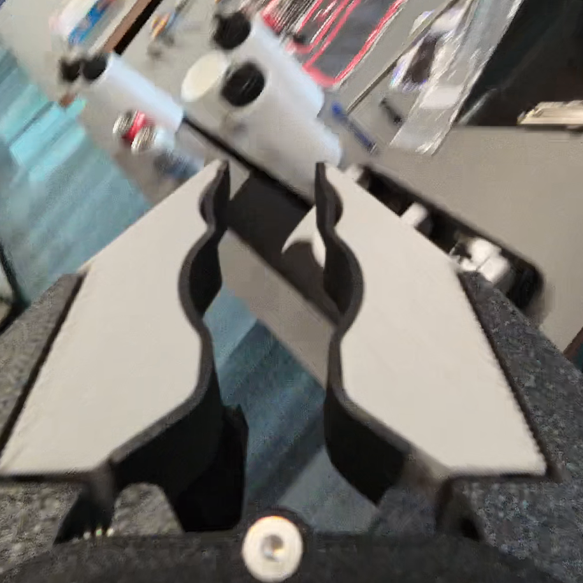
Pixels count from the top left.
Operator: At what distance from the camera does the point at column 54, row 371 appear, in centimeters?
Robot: 8 centimeters
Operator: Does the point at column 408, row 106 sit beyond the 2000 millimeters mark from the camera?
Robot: no
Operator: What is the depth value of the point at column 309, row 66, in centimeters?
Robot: 82 centimeters
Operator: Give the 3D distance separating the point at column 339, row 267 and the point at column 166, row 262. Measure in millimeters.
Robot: 35 millimeters
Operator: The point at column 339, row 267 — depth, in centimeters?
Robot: 11 centimeters
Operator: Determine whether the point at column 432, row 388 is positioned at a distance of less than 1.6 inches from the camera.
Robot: no
